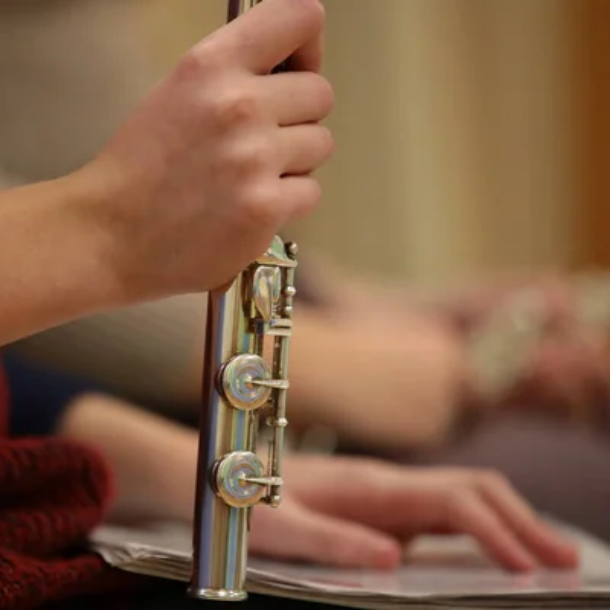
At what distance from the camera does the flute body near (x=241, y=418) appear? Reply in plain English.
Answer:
Relative to the camera, the flute body near (x=241, y=418) sits at a depth of 0.692 m.
